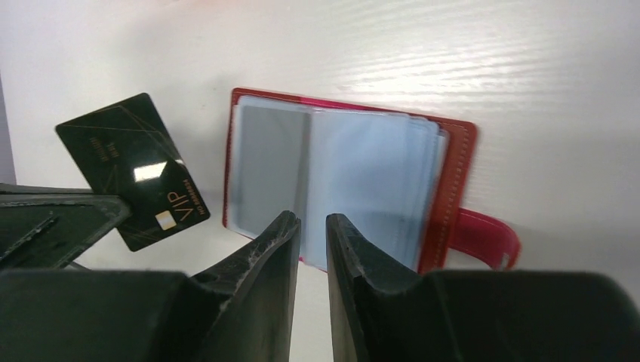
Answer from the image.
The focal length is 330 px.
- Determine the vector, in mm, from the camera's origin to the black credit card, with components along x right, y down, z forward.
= (-116, -23, 186)
